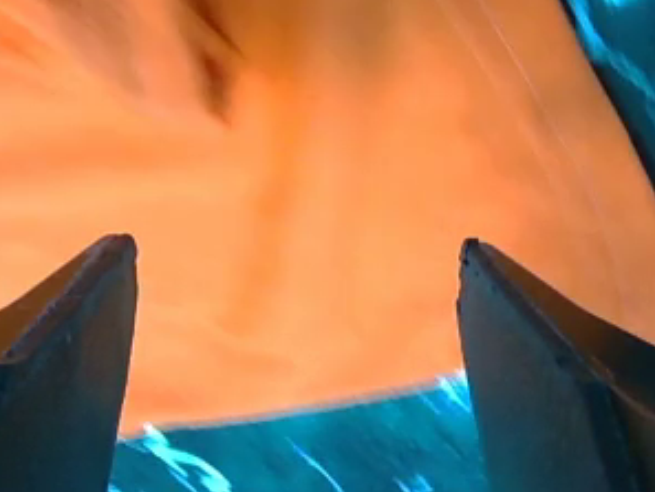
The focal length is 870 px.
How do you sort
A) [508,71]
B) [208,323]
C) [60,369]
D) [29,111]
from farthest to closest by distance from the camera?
[208,323]
[29,111]
[508,71]
[60,369]

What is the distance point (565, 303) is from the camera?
114mm

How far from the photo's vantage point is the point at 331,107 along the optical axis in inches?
6.72

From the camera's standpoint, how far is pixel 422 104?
0.17 metres

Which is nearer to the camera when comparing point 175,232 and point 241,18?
point 241,18

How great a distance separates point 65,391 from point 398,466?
0.619 ft

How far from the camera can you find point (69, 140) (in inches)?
7.58

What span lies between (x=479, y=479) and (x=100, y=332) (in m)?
0.18

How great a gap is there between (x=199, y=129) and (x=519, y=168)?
0.219ft

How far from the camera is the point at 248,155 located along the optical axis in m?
0.18

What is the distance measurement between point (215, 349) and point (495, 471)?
0.13 meters

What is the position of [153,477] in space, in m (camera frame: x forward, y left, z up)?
(0.321, 0.063, -0.083)

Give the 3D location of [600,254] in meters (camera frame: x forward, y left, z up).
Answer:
(0.190, -0.059, -0.001)

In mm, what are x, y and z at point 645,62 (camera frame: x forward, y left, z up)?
(152, -56, 33)

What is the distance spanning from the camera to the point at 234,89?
171 millimetres

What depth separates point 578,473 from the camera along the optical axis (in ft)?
0.29

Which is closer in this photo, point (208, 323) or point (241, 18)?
point (241, 18)

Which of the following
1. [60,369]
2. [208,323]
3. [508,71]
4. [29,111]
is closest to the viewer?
[60,369]

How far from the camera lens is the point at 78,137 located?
191 mm

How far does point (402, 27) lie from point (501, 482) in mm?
79

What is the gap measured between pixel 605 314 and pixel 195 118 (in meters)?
0.10

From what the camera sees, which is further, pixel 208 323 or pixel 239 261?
pixel 208 323

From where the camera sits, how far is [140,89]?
0.18 meters
